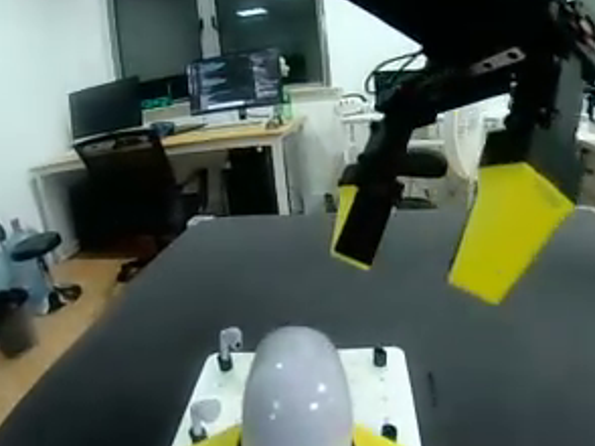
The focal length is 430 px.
- Given the spot at <389, 209> and the spot at <423, 161>, return the one closer to the camera.
- The spot at <389, 209>.
- depth of the spot at <112, 357>
- Roughly 35.4 cm.
- What's the depth to the spot at <411, 428>?
- Roughly 23.9 cm.
- Is the spot at <120, 406> nearer the camera than the spot at <13, 59>, or is it the reverse?
- The spot at <120, 406>.
- Depth estimate for the spot at <11, 136>, please.
- Roughly 218.0 cm.
